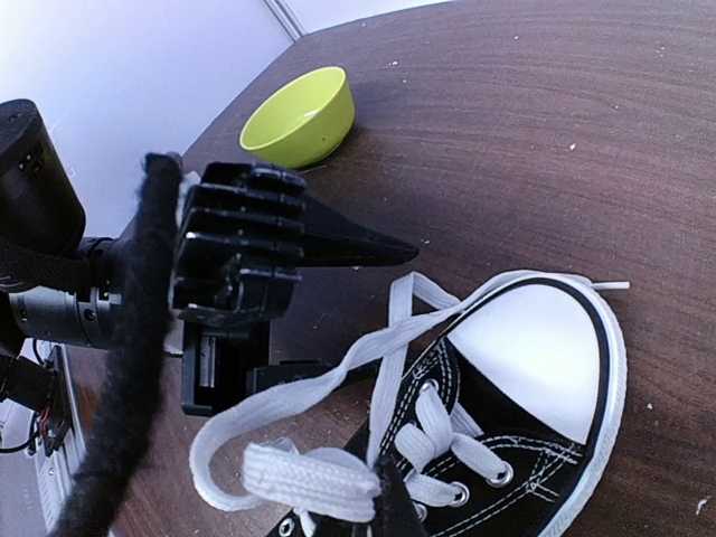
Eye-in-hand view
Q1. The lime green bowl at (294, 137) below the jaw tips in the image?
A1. Nope.

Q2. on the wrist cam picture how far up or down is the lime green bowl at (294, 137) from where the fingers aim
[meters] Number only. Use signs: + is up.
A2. 0.066

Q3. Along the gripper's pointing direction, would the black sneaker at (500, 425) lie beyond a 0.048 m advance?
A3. Nope.

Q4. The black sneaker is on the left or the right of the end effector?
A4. right

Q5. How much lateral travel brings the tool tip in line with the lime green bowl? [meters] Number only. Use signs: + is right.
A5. -0.056

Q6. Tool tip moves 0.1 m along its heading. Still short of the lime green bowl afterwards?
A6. Yep.

